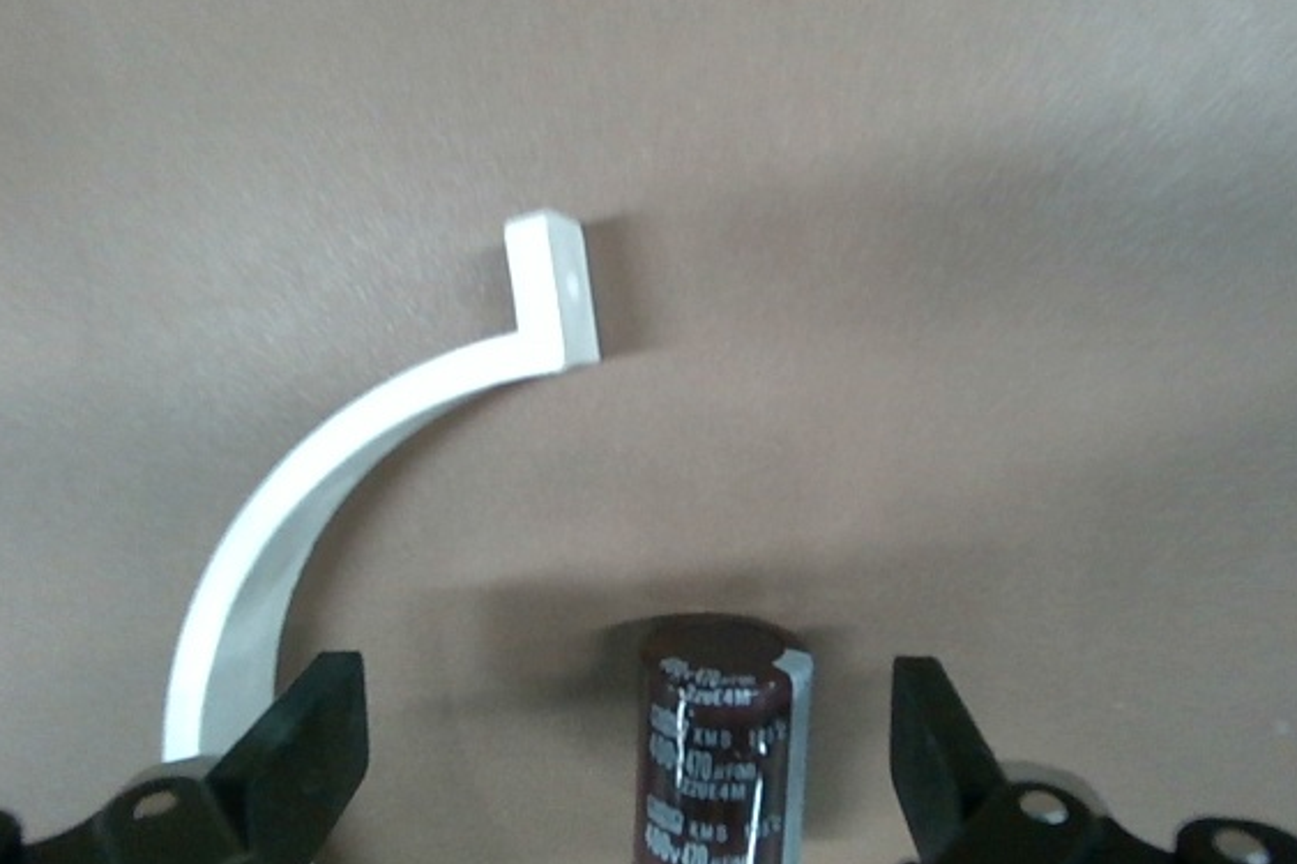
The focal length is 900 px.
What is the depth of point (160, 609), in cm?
17.9
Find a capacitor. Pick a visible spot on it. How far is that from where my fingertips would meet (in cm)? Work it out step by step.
Where the fingertips would meet: pixel (628, 704), depth: about 16.4 cm
Capacitor: pixel (722, 761), depth: about 14.3 cm
Forward = object depth - fingertip depth = 14.3 - 16.4 = -2.1 cm
Right of the fingertips: about 1.6 cm
Down from the fingertips: about 0.1 cm
Distance = sqrt(forward^2 + right^2 + down^2) = sqrt((-2.1)^2 + 1.6^2 + 0.1^2) = 2.6 cm
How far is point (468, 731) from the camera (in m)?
0.177
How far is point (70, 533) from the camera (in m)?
0.179
